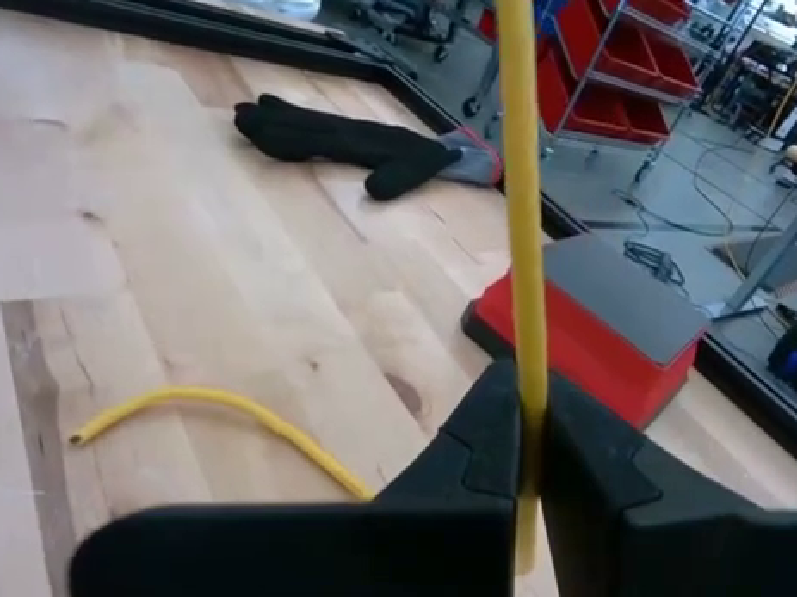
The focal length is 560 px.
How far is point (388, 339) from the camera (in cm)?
28.1
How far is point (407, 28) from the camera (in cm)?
359.4
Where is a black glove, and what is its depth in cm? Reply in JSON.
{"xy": [296, 133], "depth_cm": 38.8}
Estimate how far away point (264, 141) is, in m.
0.373
